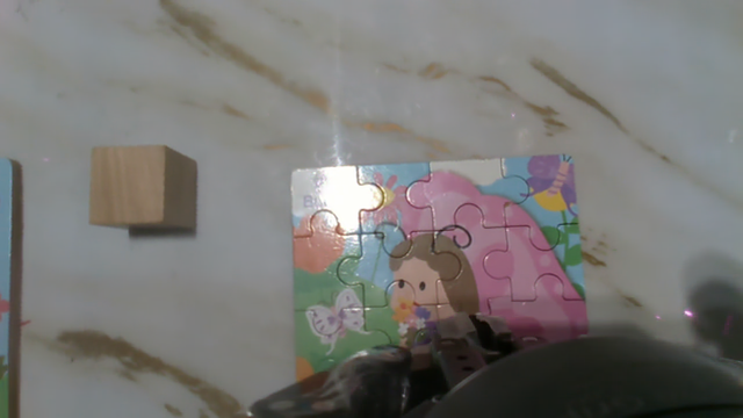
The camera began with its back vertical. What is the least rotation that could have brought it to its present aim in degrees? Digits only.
83
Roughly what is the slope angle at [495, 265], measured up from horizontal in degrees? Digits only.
0
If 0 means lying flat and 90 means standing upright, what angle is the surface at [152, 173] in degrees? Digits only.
1
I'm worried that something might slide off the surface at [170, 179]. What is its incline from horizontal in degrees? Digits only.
84
